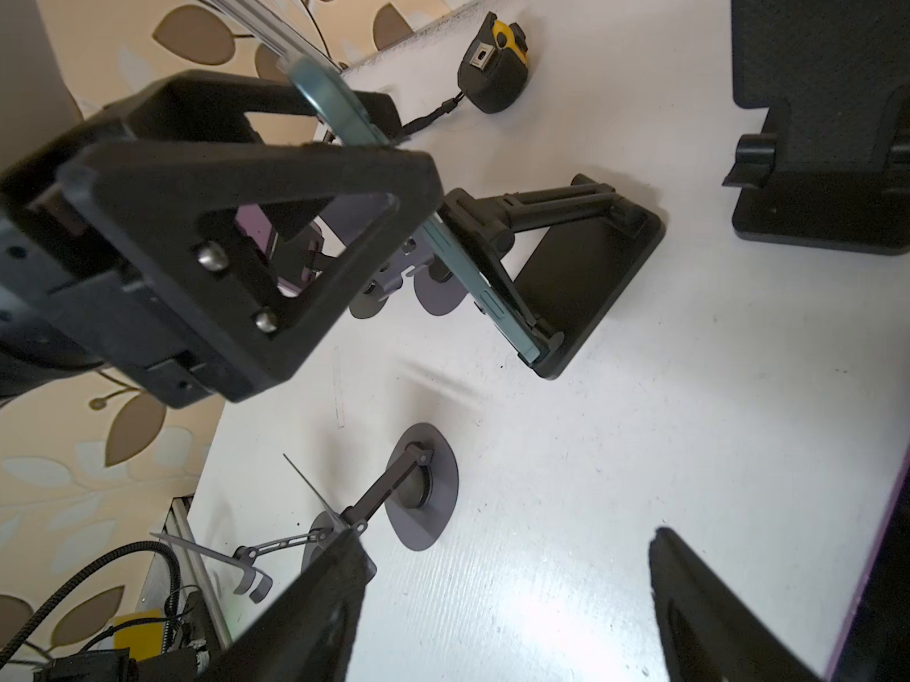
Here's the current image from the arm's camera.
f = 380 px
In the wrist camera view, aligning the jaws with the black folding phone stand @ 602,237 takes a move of 0.062 m right and 0.028 m up.
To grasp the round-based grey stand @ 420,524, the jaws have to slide left.
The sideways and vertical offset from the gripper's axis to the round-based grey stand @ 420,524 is 0.064 m left and 0.165 m down.
